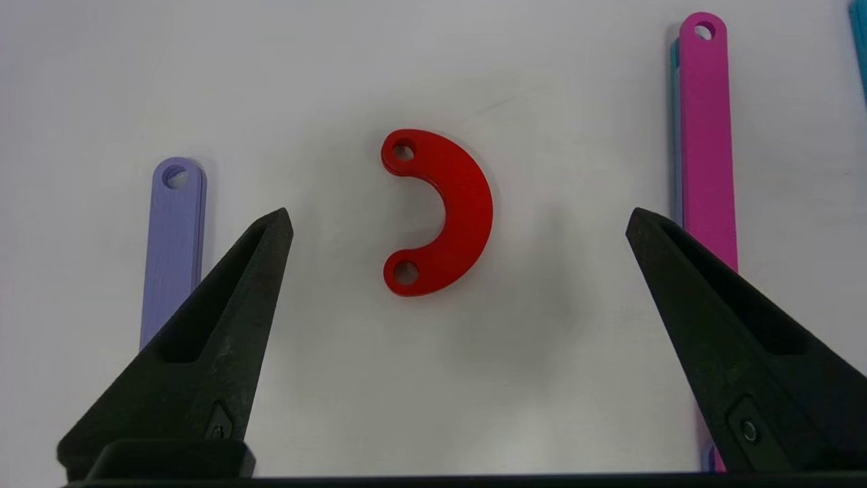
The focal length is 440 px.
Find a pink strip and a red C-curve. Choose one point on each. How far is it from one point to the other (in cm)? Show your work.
Pink strip: pixel (706, 112), depth ~ 19.2 cm
Red C-curve: pixel (437, 163), depth ~ 18.2 cm
Offset across the image ~ 12.1 cm
Depth offset = 19.2 - 18.2 = 1.0 cm
Straight-line distance = sqrt(offset across the image**2 + depth offset**2) = sqrt(12.1**2 + 1.0**2) = 12.1 cm
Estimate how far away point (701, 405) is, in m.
0.089
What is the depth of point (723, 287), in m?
0.089
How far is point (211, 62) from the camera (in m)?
0.197
